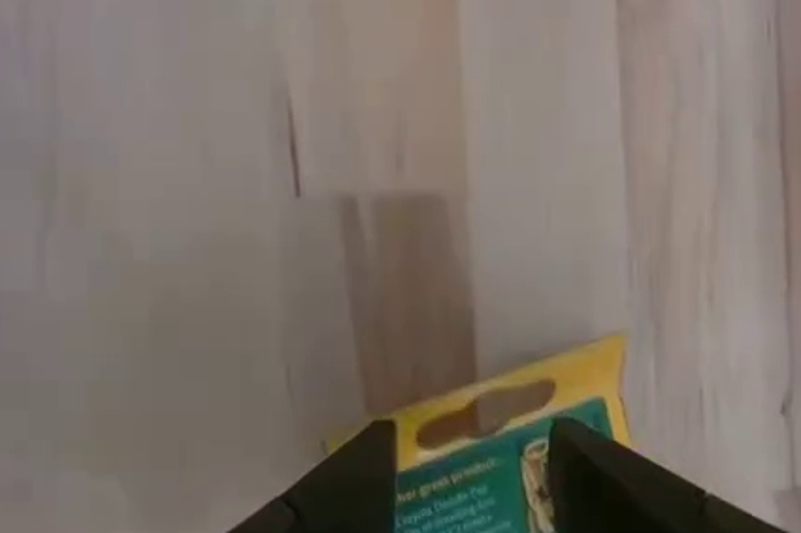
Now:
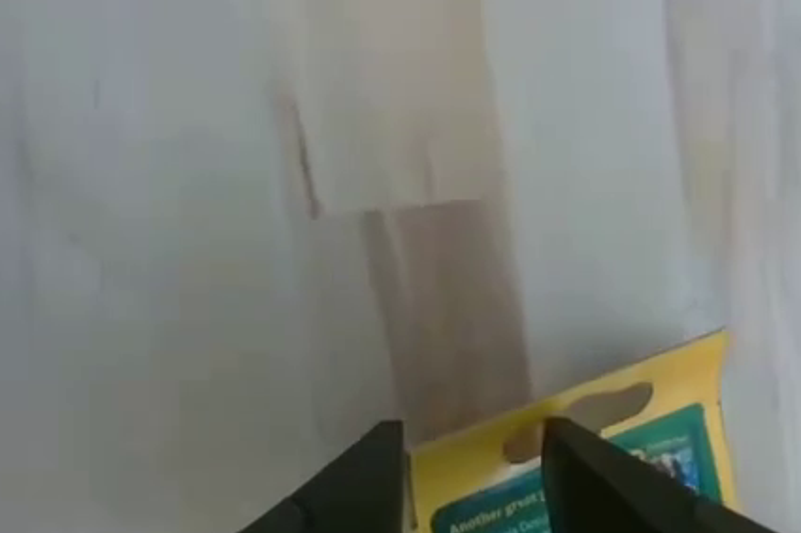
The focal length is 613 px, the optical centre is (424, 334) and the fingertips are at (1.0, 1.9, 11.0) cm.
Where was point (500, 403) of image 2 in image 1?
[442, 386]
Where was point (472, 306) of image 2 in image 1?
[429, 292]
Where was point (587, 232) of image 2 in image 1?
[536, 233]
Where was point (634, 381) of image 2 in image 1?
[538, 377]
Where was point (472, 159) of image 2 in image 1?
[440, 154]
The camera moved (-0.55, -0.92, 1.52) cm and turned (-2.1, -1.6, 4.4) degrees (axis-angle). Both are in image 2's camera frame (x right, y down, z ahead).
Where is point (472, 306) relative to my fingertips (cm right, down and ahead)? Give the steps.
Same point in image 1: (429, 292)
Lens distortion: small
Without the rotation = (429, 292) rotated by (2.1, 1.6, -4.4) degrees = (442, 268)
Shift in y = 268 − 306 = -38 px
Pixels from centre = 268 − 334 = -66 px
Depth = (focal length × move down − pixels from centre × move ahead) ÷ shift = (613 × (-0.92) − (-66) × 1.52) ÷ (-38) = (-563.96 − (-100.32)) ÷ (-38) = -463.64 ÷ (-38) = 12.2 cm
Right of the camera = (x − centre x) × depth ÷ focal length = (472 − 424) × 12.2 ÷ 613 = 1.0 cm
Down from the camera = (y − centre y) × depth ÷ focal length = (306 − 334) × 12.2 ÷ 613 = -0.6 cm
Offset = (right, down, depth) − fingertips = (1.0, -0.6, 12.2) − (1.0, 1.9, 11.0) = (0.0, -2.5, 1.2) cm
Between the fingers? no
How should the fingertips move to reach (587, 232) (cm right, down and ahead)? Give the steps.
Same point in image 1: (536, 233)
Lens distortion: small
Without the rotation = (536, 233) rotated by (2.1, 1.6, -4.4) degrees = (546, 200)
Shift in x = 546 − 587 = -41 px
Pixels from centre = 546 − 424 = 122 px
Depth = (focal length × move right − pixels from centre × move ahead) ÷ shift = (613 × (-0.55) − 122 × 1.52) ÷ (-41) = (-337.15 − 185.44) ÷ (-41) = -522.59 ÷ (-41) = 12.7 cm
Right of the camera = (x − centre x) × depth ÷ focal length = (587 − 424) × 12.7 ÷ 613 = 3.4 cm
Down from the camera = (y − centre y) × depth ÷ focal length = (232 − 334) × 12.7 ÷ 613 = -2.1 cm
Offset = (right, down, depth) − fingertips = (3.4, -2.1, 12.7) − (1.0, 1.9, 11.0) = (2.4, -4.0, 1.7) cm
Between the fingers? no
